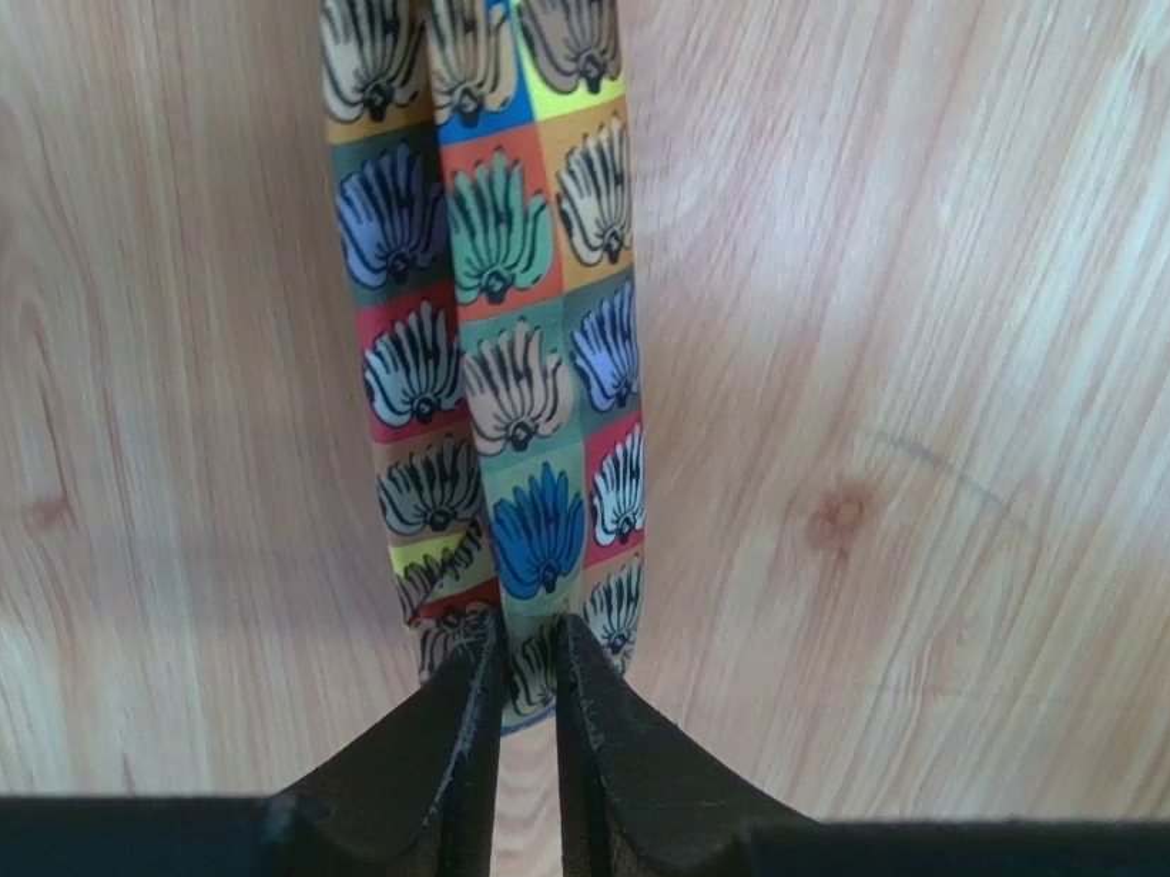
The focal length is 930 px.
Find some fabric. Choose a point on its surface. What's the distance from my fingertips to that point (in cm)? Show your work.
Where the fingertips would meet: pixel (531, 641), depth ~ 14.9 cm
Fabric: pixel (475, 83), depth ~ 10.4 cm
Forward = object depth - fingertip depth = 10.4 - 14.9 = -4.5 cm
Right of the fingertips ~ -0.6 cm
Down from the fingertips ~ -6.9 cm
Total distance = sqrt(forward**2 + right**2 + down**2) = sqrt((-4.5)**2 + (-0.6)**2 + (-6.9)**2) = 8.3 cm
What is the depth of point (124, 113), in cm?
12.9
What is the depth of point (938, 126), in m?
0.139
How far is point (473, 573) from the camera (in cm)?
14.7
